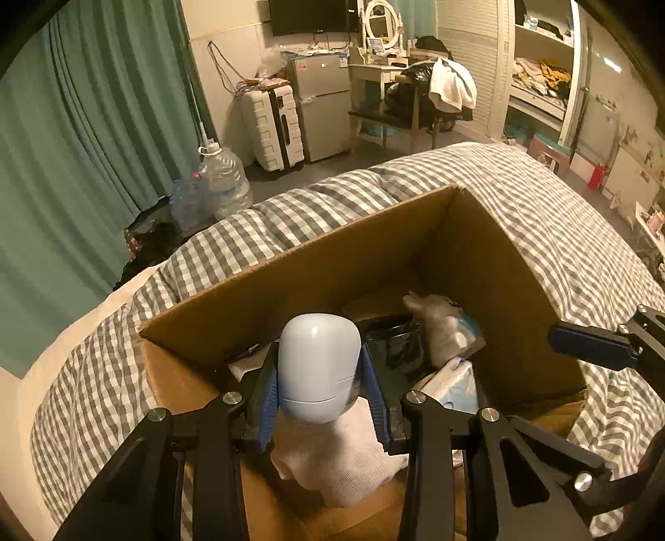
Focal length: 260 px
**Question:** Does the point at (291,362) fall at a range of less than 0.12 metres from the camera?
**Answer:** Yes.

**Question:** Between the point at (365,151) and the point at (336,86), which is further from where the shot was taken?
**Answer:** Between the point at (336,86) and the point at (365,151), the more distant from the lens is the point at (365,151).

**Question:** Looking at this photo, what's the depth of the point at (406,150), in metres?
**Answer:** The point at (406,150) has a depth from the camera of 1.66 metres.

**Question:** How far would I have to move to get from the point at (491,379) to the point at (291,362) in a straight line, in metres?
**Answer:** The distance from the point at (491,379) to the point at (291,362) is 0.20 metres.

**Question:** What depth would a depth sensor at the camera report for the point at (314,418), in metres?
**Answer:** The camera is separated from the point at (314,418) by 0.09 metres.

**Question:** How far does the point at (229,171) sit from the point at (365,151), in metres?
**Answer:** The vector from the point at (365,151) to the point at (229,171) has a length of 1.04 metres.

